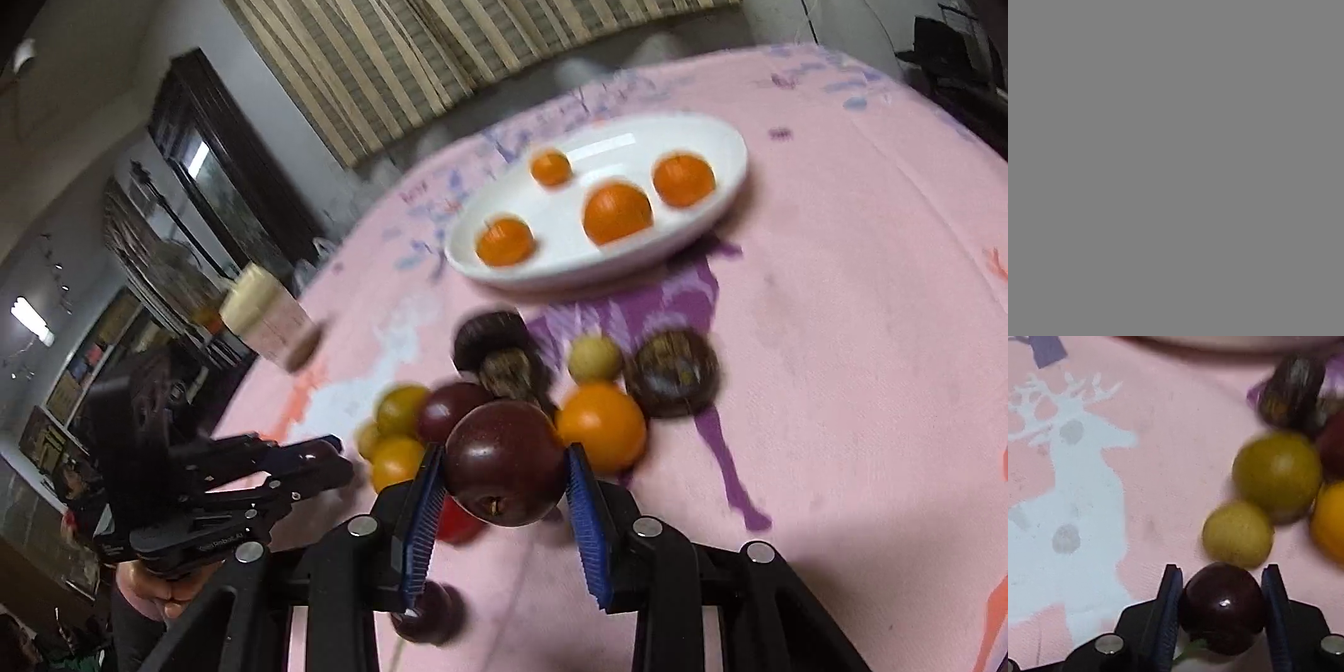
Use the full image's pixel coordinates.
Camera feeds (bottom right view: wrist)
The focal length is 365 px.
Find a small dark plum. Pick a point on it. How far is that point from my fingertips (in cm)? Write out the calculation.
Where the fingertips would meet: at (1219, 582), depth ≈ 13.1 cm
Small dark plum: at (1223, 616), depth ≈ 10.1 cm
Ahead = object depth - fingertip depth = 10.1 - 13.1 = -3.0 cm
Right of the fingertips ≈ 0.1 cm
Down from the fingertips ≈ 0.3 cm
Straight-line distance = √(ahead² + right² + down²) = √((-3.0)² + 0.1² + 0.3²) = 3.0 cm
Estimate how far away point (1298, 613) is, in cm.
9.1
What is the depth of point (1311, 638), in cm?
8.2
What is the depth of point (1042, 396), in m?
0.20
